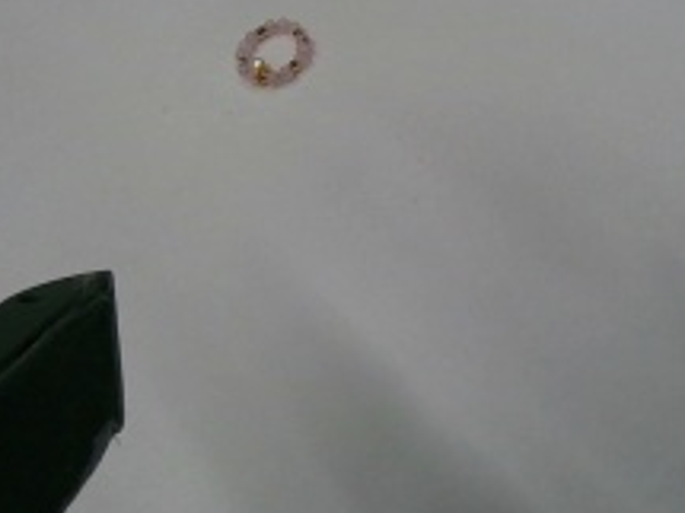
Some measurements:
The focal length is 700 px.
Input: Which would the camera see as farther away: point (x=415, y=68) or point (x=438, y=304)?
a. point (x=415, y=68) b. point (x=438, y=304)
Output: a
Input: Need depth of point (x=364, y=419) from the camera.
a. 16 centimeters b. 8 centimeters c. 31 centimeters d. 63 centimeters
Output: a
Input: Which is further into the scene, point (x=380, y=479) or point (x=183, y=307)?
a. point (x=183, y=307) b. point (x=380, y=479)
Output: a
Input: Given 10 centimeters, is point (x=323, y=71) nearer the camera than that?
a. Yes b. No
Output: b
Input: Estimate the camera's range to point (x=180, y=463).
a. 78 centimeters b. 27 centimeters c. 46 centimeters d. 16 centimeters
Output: d
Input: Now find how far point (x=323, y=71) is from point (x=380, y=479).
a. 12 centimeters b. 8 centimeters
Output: a
